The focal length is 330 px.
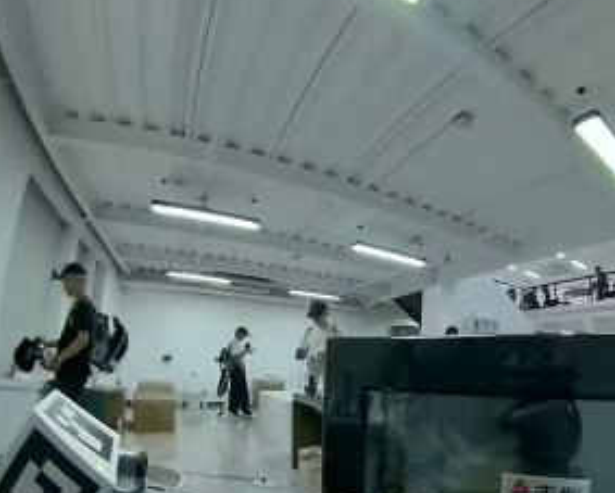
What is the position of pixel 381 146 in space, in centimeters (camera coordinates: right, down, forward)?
(58.3, -85.4, 279.0)

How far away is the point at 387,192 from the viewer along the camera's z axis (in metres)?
3.397

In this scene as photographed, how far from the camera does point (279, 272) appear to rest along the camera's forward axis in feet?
16.438

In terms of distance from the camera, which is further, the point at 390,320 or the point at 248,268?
the point at 248,268

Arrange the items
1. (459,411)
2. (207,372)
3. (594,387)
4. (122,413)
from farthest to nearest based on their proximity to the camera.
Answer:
(207,372) > (122,413) > (459,411) > (594,387)

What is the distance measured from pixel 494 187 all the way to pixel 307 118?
1822 millimetres

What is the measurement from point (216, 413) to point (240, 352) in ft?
3.643

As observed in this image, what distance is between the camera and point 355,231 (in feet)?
14.217

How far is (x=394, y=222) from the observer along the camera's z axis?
3949mm

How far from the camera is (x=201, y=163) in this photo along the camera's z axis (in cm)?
305.7

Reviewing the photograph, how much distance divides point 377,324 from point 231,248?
237.1 centimetres

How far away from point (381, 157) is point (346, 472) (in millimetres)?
2910

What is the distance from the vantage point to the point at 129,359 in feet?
16.445

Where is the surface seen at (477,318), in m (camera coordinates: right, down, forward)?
(2.157, 0.859, 3.788)

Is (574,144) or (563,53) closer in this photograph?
(563,53)

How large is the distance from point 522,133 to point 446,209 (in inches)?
53.77

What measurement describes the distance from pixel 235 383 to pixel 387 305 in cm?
280.1

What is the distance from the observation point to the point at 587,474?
0.392ft

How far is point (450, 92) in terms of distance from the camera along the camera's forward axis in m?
2.085

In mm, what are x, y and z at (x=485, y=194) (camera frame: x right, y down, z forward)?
(1728, -603, 3051)

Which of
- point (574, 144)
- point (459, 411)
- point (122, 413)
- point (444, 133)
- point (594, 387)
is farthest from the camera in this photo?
point (122, 413)

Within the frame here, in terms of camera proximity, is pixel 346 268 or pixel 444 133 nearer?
pixel 444 133

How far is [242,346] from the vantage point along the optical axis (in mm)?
5083
